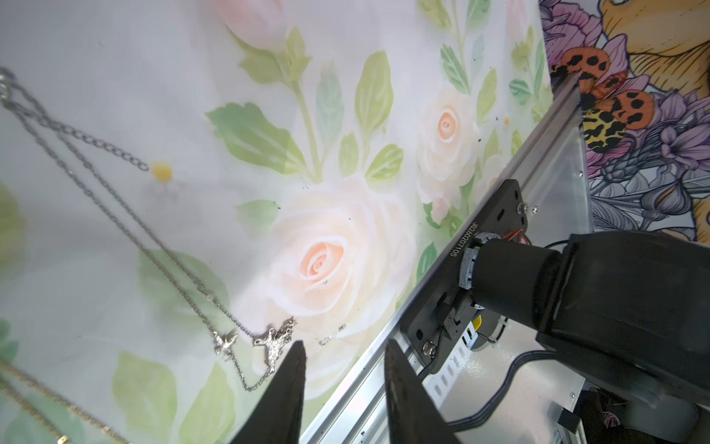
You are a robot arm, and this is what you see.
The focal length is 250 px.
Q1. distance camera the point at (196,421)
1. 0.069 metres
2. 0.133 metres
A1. 2. 0.133 metres

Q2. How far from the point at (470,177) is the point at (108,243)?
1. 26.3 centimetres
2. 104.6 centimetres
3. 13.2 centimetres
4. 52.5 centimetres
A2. 1. 26.3 centimetres

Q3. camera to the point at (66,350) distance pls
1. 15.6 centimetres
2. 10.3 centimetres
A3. 2. 10.3 centimetres

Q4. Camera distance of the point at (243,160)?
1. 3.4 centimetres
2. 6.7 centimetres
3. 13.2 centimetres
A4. 3. 13.2 centimetres

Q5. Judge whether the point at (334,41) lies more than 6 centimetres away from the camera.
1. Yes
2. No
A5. 1. Yes

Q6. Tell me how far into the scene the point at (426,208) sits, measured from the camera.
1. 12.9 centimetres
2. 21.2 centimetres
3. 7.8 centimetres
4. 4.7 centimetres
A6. 2. 21.2 centimetres

